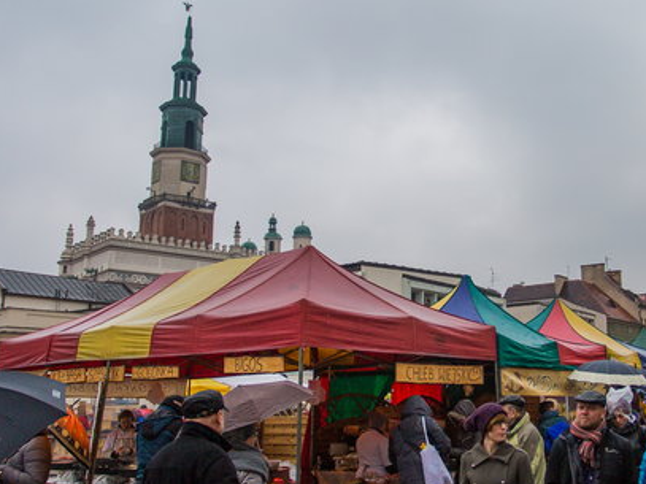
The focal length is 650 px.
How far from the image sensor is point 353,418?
37.3ft

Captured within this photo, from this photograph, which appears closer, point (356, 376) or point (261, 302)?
point (261, 302)

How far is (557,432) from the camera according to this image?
767 centimetres

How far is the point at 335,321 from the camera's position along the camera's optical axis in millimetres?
6981

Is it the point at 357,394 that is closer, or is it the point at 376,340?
the point at 376,340

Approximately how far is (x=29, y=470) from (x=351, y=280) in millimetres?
4227

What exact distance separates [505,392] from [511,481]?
482 centimetres

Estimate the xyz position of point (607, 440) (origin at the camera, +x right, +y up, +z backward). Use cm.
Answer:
(193, -135, -413)

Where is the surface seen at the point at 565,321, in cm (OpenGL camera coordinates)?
(543, -178, -1393)

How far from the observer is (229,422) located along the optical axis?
202 inches

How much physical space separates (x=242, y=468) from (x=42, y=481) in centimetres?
231

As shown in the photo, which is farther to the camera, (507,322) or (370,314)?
(507,322)

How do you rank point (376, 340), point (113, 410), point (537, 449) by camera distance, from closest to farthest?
1. point (537, 449)
2. point (376, 340)
3. point (113, 410)

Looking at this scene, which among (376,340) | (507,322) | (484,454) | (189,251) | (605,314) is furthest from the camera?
(189,251)

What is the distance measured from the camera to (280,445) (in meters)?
10.9

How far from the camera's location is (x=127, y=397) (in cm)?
989

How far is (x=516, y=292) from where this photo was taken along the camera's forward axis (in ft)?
185

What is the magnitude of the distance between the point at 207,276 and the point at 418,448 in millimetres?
4455

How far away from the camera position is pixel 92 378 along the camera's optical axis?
31.4 feet

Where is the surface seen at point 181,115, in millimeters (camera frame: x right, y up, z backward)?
(-14594, 13190, -73896)

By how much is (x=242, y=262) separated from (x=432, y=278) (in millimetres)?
23109

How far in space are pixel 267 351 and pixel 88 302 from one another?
1535 inches

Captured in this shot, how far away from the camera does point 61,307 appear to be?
42.7 m
